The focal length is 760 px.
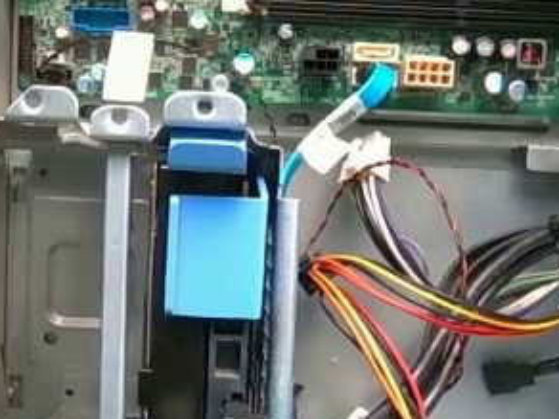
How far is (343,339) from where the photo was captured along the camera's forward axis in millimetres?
322

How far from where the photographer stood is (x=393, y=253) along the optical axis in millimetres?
286

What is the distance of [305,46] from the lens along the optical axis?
296mm

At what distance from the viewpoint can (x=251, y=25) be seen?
294mm

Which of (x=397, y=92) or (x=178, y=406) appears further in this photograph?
(x=397, y=92)

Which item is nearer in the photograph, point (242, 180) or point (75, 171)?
point (242, 180)

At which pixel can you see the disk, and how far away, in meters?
(217,347), 0.166 meters

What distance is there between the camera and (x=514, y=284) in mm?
306

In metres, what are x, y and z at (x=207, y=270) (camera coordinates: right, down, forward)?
(-0.015, 0.013, 0.160)

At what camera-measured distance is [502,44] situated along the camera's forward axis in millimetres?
296

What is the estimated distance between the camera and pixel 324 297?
0.269m

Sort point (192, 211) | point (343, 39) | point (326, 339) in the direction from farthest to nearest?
point (326, 339) → point (343, 39) → point (192, 211)

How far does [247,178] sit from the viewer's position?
6.55 inches

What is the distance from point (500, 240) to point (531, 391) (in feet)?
0.286

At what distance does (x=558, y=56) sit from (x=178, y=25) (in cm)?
14.7

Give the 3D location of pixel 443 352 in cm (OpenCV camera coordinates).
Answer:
(5.4, 4.8, 25.9)
